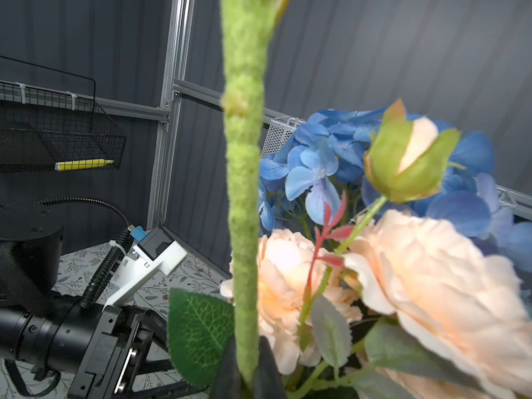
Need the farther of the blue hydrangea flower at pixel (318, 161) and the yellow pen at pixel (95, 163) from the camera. yellow pen
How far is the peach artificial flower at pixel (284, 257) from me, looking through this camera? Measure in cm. 12.4
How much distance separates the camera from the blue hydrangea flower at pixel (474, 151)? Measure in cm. 12.0
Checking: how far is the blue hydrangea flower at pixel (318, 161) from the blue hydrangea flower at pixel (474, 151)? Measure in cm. 7.4
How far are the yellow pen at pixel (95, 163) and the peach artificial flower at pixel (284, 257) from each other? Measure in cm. 56.9
